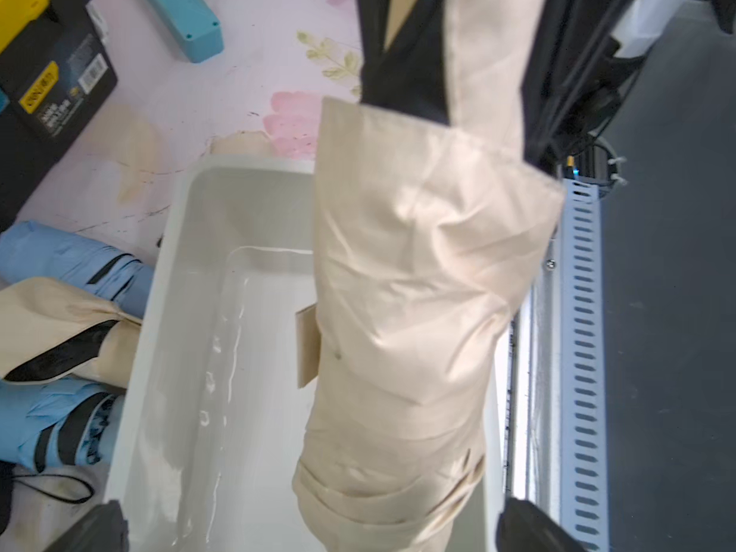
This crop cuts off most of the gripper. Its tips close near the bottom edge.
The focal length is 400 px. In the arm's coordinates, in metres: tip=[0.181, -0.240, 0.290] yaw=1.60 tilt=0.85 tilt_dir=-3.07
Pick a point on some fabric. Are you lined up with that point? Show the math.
Fabric: at (437, 213)
Where the gripper would land if lowered vertically: (318, 510)
Error right in the image ≈ 0.028 m
Error up in the image ≈ 0.058 m
Image right, in the arm's axes = (cos(yaw), sin(yaw)) = (cos(1.60), sin(1.60)) = (-0.029, 1.000)
Image up, in the arm's axes = (-sin(yaw), cos(yaw)) = (-1.000, -0.029)
Move = error right * image right + error up * image up = 0.028 * (-0.029, 1.000) + 0.058 * (-1.000, -0.029) = (-0.059, 0.026) m
New position = tip + move = (0.181, -0.240) + (-0.059, 0.026) = (0.122, -0.214) m
Distance to move = sqrt((-0.059)^2 + 0.026^2) = 0.064 m
Lined up (within 0.02 m)? 0.064 >= 0.02, so no
